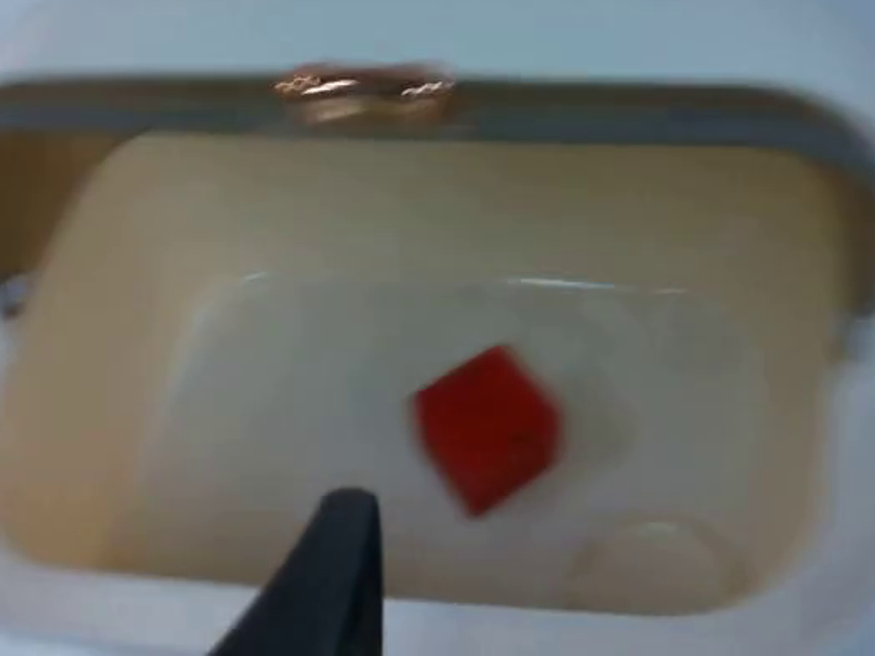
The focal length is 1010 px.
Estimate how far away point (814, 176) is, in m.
0.317
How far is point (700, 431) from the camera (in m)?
0.489
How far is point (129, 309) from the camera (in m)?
0.500
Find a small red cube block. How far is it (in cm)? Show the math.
Location: (488, 423)
Opposite edges: (451, 371), (526, 481)
Apparent size = √((526 − 451)² + (481 − 371)²) = 133 px
Actual size ≈ 6.2 cm
Distance from the camera = focal length × actual size / apparent size = 1010 × 6.2 / 133 = 47.1 cm
